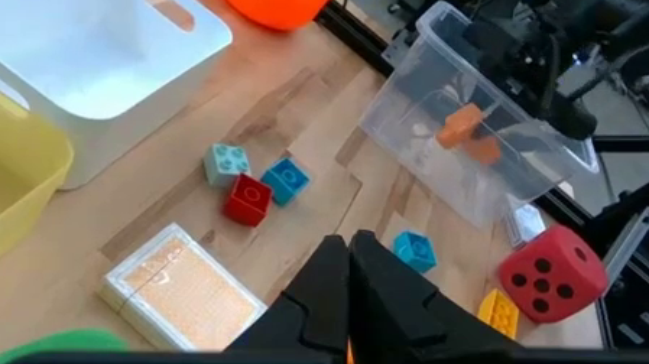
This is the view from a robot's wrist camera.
Give me the range from the camera to point <13, 65>.
Options: 340 millimetres | 180 millimetres | 96 millimetres
340 millimetres
Distance from point <396, 233> to point <13, 65>?
Options: 378 millimetres | 213 millimetres
378 millimetres
Taking point <243, 187> as the closer one, how much farther is point <629, 327>?
Options: 255 millimetres | 419 millimetres
419 millimetres
